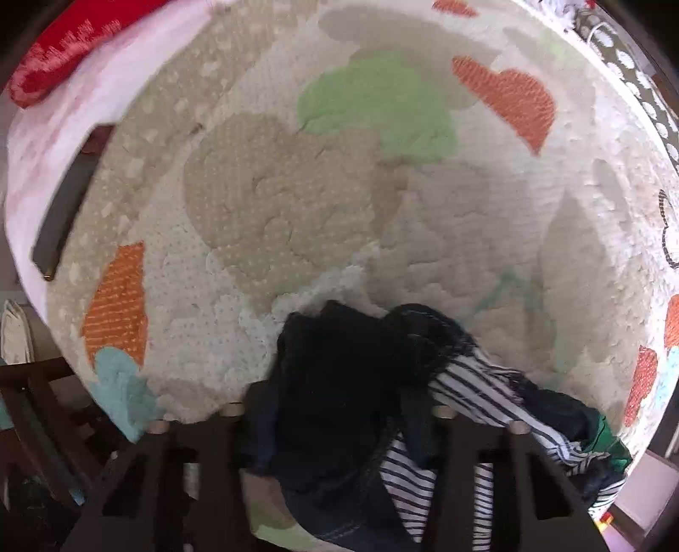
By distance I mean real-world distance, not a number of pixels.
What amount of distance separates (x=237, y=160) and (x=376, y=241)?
0.090 meters

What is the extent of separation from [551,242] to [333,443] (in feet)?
0.526

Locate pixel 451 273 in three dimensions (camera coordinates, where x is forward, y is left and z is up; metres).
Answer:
(0.119, -0.057, 0.010)

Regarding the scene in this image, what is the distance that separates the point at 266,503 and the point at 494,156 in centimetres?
25.7

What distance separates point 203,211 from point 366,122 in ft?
0.337

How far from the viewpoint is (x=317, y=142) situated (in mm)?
124

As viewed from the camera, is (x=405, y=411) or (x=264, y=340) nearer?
(x=405, y=411)

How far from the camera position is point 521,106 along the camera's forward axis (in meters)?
0.114

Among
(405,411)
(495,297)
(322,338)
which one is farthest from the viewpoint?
(495,297)

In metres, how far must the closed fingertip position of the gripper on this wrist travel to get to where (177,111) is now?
0.205

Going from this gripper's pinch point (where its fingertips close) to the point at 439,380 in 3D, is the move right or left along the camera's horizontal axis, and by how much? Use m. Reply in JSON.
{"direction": "right", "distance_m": 0.042}

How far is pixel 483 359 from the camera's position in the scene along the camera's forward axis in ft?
0.334

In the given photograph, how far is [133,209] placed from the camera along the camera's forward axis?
5.12 inches

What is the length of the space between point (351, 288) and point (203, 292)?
7.8 centimetres

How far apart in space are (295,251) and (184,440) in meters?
0.095

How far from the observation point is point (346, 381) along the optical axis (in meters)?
0.092

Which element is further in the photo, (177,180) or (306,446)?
(177,180)

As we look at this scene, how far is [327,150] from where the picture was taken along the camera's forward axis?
123 mm

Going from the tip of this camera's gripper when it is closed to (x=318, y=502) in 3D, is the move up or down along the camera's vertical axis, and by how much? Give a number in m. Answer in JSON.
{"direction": "down", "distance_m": 0.051}

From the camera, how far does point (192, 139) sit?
0.129 metres

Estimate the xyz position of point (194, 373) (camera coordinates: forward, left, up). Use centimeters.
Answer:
(12.6, 7.9, -4.5)

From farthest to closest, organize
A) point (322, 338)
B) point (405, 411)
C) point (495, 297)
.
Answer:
point (495, 297), point (322, 338), point (405, 411)

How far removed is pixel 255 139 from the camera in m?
0.126

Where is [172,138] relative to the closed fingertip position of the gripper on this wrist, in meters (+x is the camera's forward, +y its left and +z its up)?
(0.000, 0.112, 0.142)

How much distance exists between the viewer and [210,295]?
12.6 centimetres

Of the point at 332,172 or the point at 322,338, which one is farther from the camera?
the point at 332,172

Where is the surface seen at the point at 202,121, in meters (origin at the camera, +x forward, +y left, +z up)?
(0.128, 0.088, 0.113)
